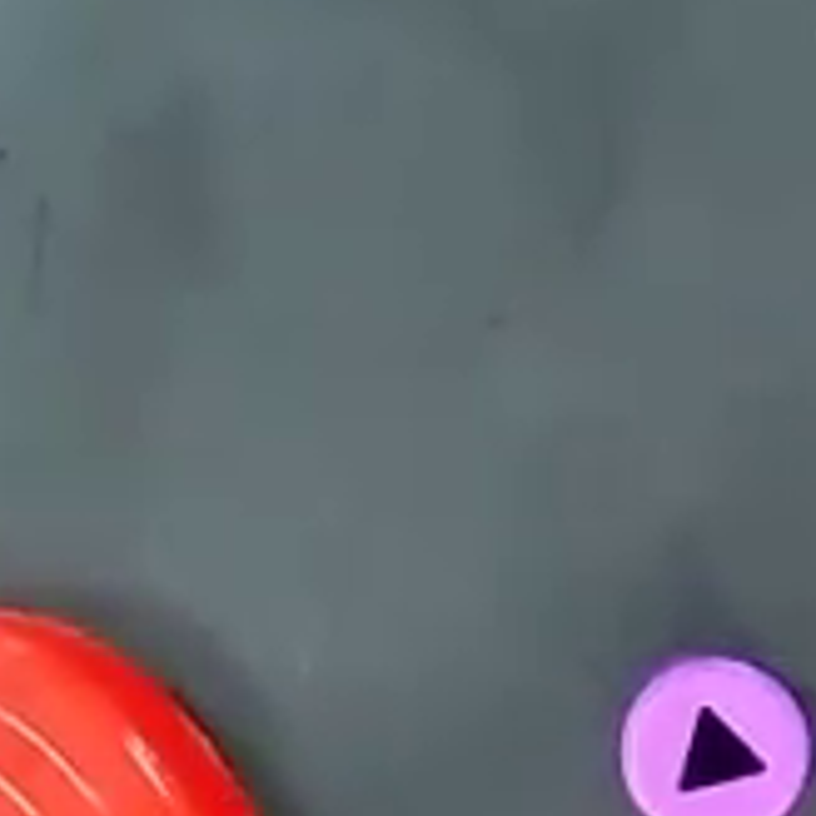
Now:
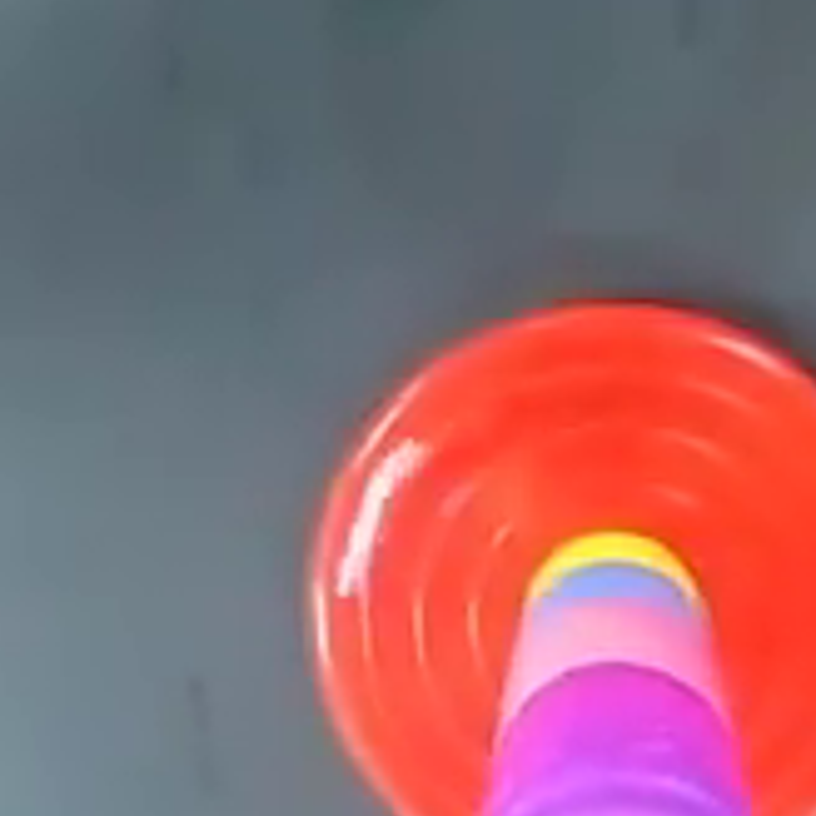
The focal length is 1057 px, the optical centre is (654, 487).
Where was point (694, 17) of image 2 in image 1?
[39, 282]
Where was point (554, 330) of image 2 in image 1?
out of view
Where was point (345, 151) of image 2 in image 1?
out of view
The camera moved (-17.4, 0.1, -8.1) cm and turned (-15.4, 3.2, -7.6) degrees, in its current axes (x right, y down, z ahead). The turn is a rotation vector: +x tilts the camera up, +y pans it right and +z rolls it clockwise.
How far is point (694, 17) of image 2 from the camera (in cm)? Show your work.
Match in image 1: (39, 282)
Lens distortion: too large to triangulate
Depth by eye ≈ 28.6 cm
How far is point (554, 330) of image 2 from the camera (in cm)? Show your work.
Match in image 1: out of view, so can't triangulate
Depth by eye ≈ 27.1 cm
